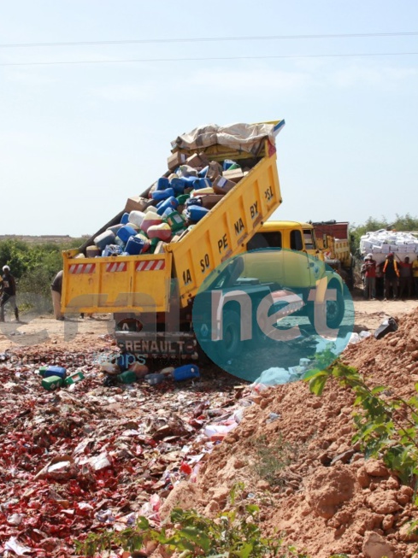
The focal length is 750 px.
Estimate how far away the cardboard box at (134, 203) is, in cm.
1118.0
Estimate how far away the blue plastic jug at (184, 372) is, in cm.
953.9
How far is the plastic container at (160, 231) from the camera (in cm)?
1011.7
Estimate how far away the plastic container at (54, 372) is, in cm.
1011.7
